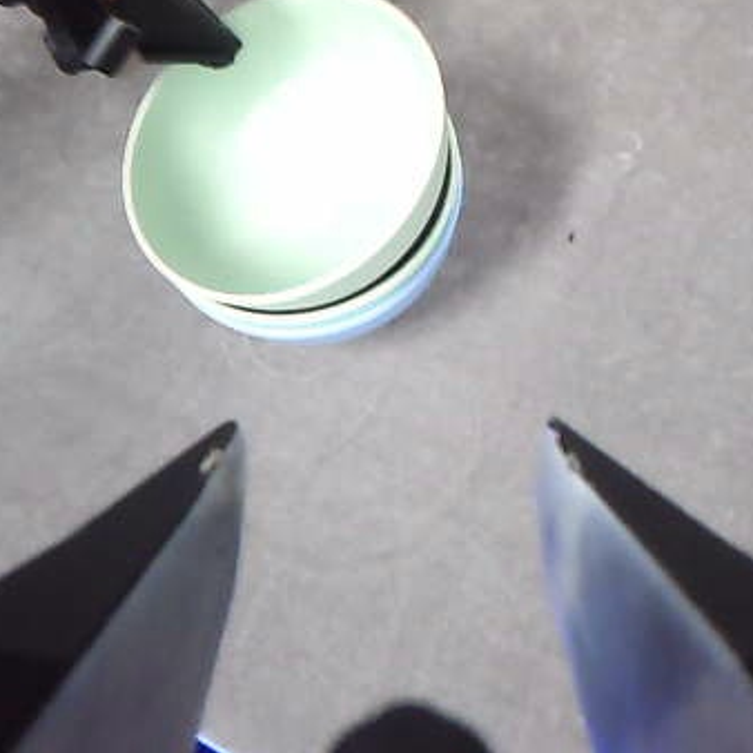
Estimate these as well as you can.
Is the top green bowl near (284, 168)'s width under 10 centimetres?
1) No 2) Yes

1

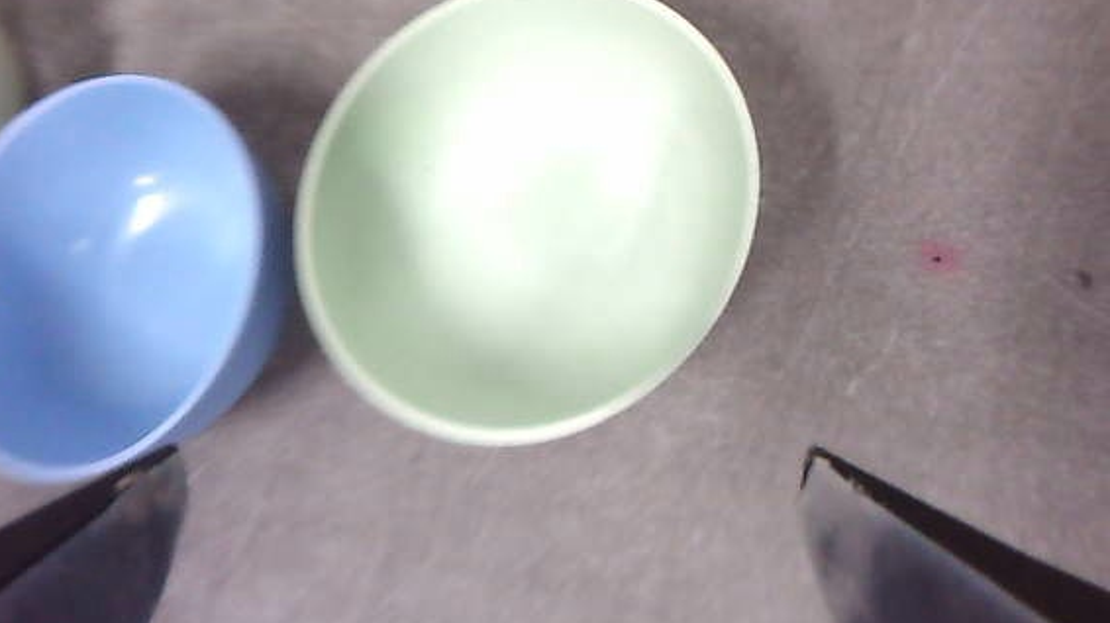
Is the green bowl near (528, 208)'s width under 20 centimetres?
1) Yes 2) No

1

